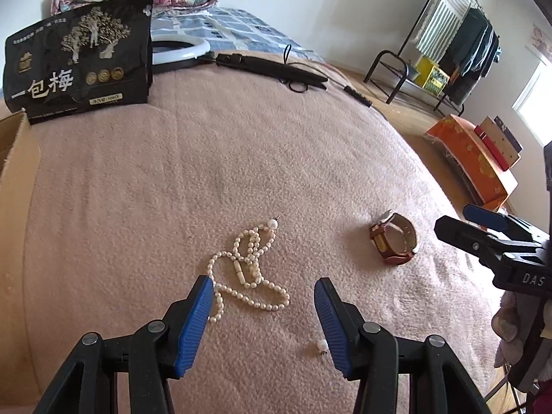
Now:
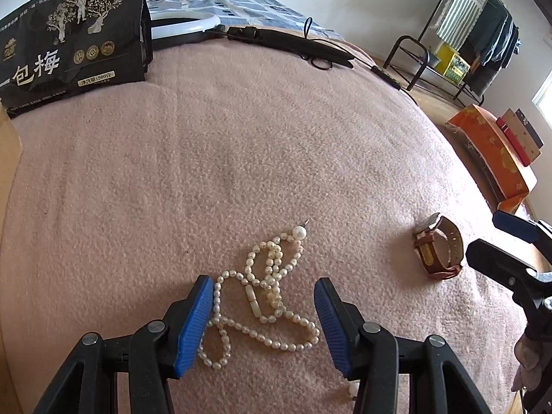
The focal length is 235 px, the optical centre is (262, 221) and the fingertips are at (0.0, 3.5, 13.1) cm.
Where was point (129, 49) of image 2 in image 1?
[134, 75]
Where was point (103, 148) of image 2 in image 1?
[119, 159]
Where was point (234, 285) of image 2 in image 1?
[225, 261]
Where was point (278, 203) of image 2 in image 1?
[257, 203]
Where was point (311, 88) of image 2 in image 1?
[287, 110]
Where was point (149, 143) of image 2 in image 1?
[157, 157]
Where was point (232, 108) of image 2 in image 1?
[221, 130]
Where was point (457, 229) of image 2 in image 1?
[411, 224]
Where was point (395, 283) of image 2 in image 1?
[352, 265]
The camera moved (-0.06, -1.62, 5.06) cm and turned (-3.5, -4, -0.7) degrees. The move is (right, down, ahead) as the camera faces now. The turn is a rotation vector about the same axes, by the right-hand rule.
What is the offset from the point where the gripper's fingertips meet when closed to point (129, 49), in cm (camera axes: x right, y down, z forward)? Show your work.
Same point in image 1: (134, 75)
Lens distortion: too large to triangulate
Estimated depth ~ 16.3 cm
Right of the camera ~ -13.7 cm
Down from the camera ~ -17.7 cm
Offset = (right, down, depth) - fingertips = (-13.7, -17.7, 16.3) - (0.0, 3.5, 13.1) = (-13.7, -21.2, 3.2) cm
Between the fingers? no
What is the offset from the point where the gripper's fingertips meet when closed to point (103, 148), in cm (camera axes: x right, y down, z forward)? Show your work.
Same point in image 1: (119, 159)
Lens distortion: too large to triangulate
Estimated depth ~ 14.8 cm
Right of the camera ~ -12.5 cm
Down from the camera ~ -5.8 cm
Offset = (right, down, depth) - fingertips = (-12.5, -5.8, 14.8) - (0.0, 3.5, 13.1) = (-12.5, -9.3, 1.7) cm
Between the fingers? no
